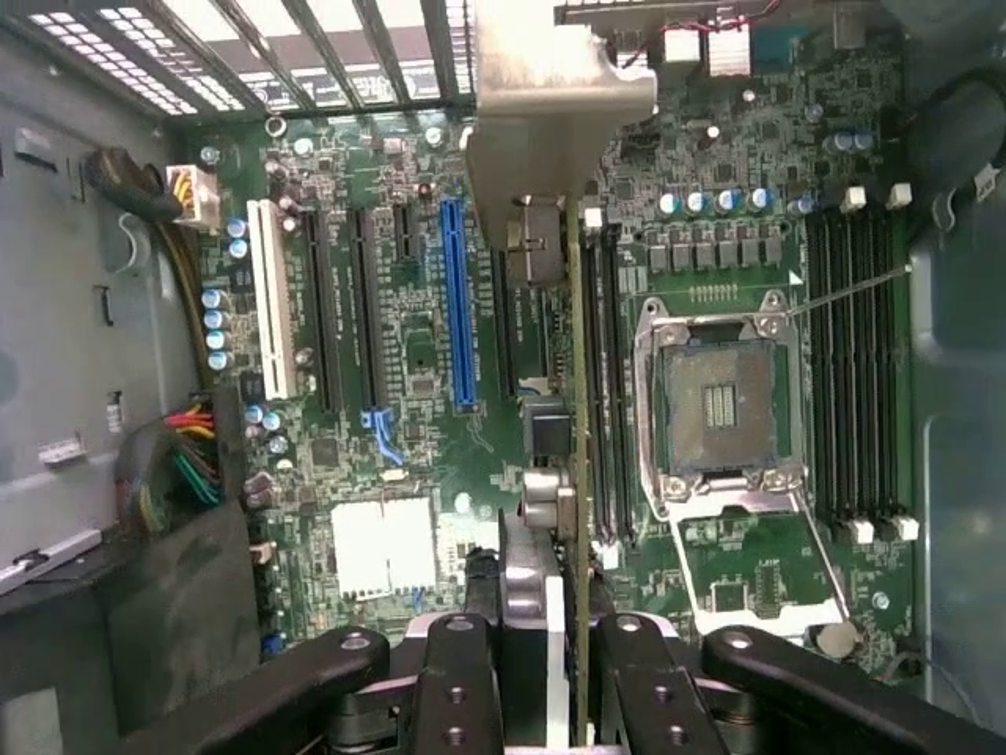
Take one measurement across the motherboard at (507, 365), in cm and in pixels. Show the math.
Physical size ≈ 31.6 cm
Edge pixels: (219, 373), (907, 354)
Size in the image = √((907 - 219)² + (373 - 354)²) = 688 px
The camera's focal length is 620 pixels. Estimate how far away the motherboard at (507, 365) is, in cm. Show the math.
Depth = focal length · physical size / size in the image = 620 · 31.6 / 688 = 28.5 cm
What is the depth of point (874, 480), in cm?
28.6
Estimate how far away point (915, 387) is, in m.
0.284
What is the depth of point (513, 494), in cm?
28.7
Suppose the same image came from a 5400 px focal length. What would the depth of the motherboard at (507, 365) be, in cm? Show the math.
Depth = focal length · physical size / size in the image = 5400 · 31.6 / 688 = 248.0 cm
